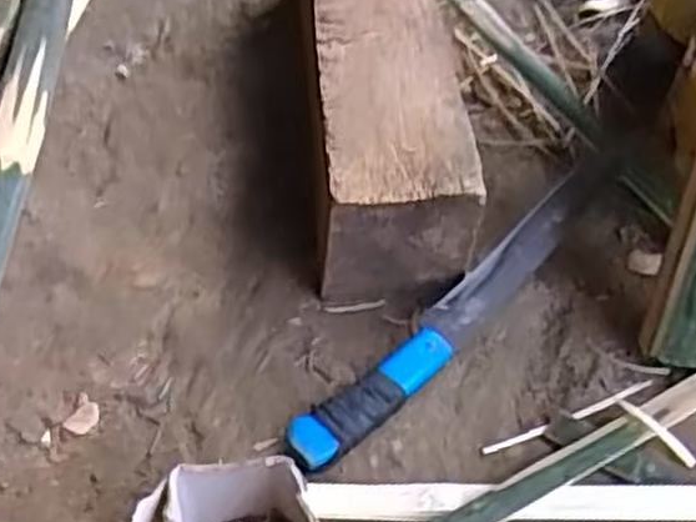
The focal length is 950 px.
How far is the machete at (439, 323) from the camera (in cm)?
68.0
